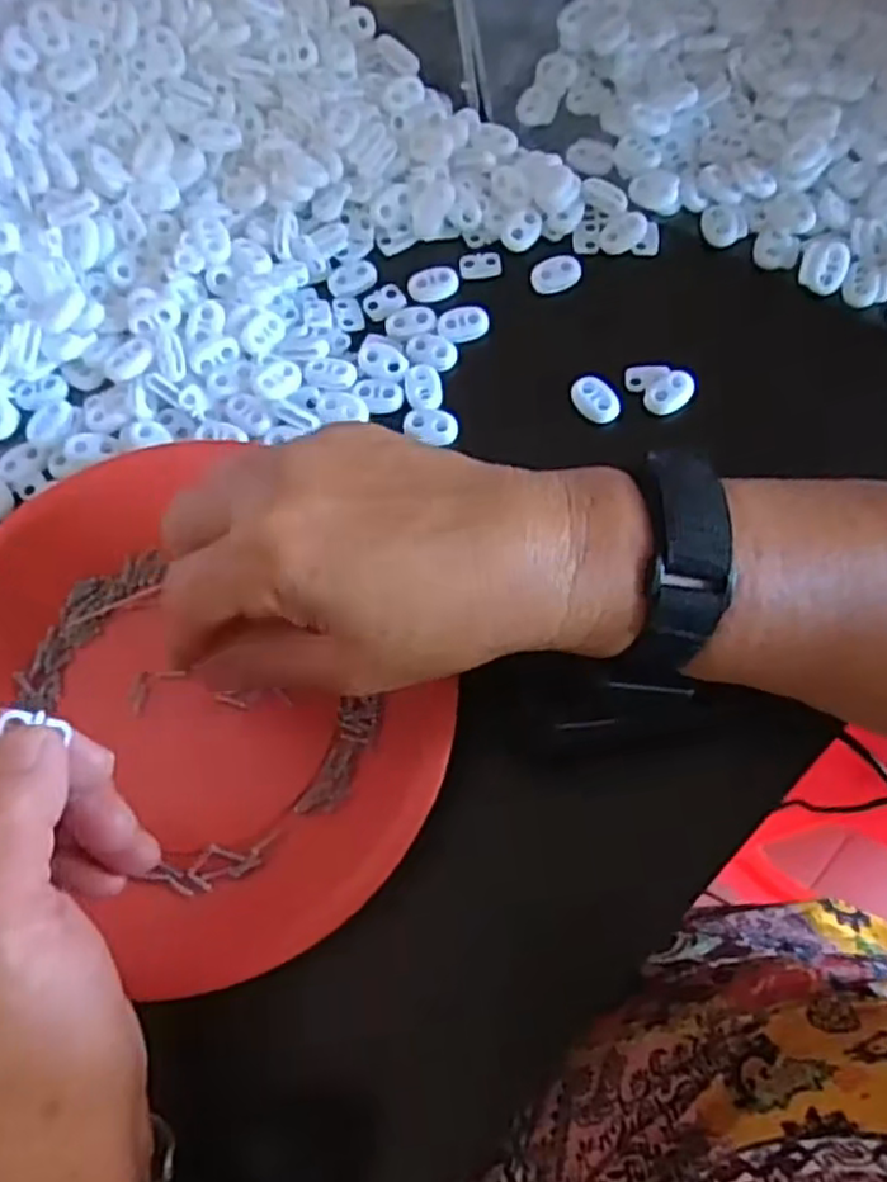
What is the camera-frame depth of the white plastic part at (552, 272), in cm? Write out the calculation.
Opposite edges: (530, 275), (581, 275)
Actual size across the view ≈ 2.3 cm
Size in pixels = 581 - 530 = 51 px
Focal length ≈ 880 px
Depth = focal length × actual size / size in pixels = 880 × 2.3 / 51 = 39.7 cm
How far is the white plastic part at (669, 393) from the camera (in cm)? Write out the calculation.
Opposite edges: (645, 408), (694, 379)
Actual size across the view ≈ 2.4 cm
Size in pixels = √((694 - 645)² + (408 - 379)²) = 57 px
Depth = focal length × actual size / size in pixels = 880 × 2.4 / 57 = 37.1 cm
